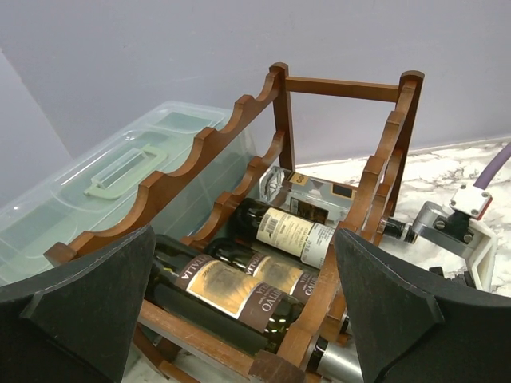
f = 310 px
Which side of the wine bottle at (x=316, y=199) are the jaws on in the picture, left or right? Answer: Left
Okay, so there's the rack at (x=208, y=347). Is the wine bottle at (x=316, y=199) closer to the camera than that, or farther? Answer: Farther
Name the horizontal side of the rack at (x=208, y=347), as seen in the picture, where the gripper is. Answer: Right
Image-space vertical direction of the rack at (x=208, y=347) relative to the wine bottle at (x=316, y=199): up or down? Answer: Down
